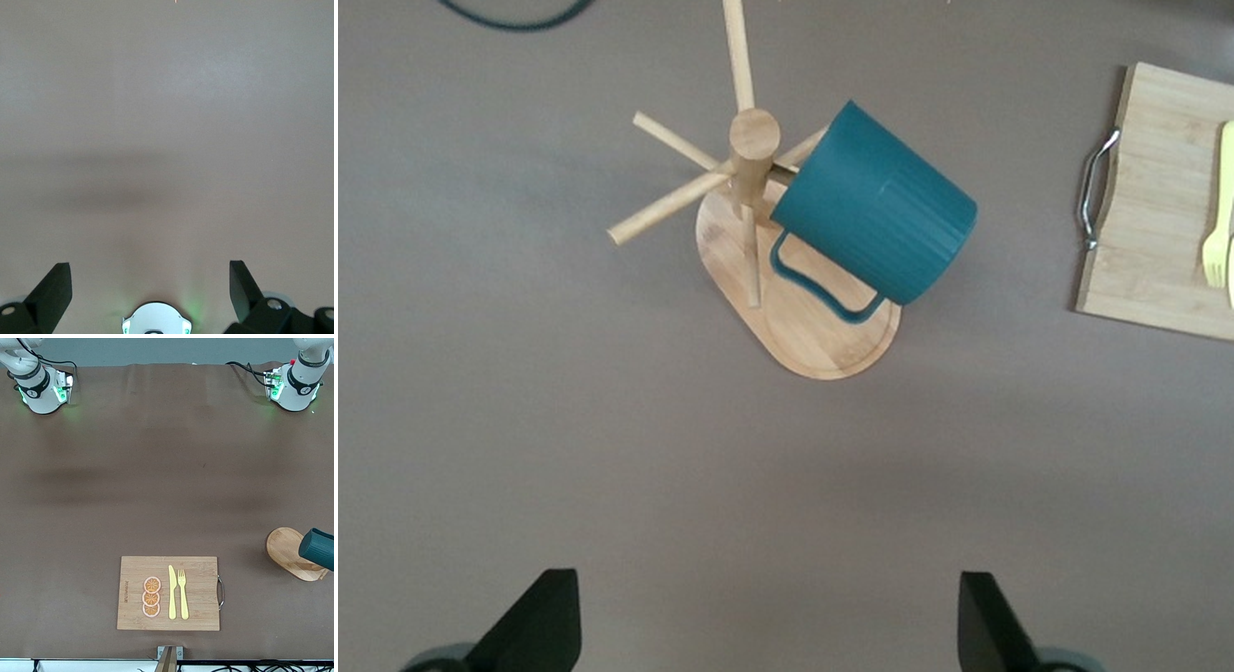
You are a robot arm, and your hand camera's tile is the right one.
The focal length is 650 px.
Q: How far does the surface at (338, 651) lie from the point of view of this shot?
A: around 0.595 meters
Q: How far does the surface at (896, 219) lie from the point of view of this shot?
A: around 0.341 meters
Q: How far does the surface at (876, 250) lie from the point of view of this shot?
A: around 0.350 meters
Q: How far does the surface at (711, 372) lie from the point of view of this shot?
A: around 0.606 meters
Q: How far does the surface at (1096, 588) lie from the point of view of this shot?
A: around 0.655 meters
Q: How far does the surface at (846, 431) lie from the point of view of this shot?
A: around 0.620 meters
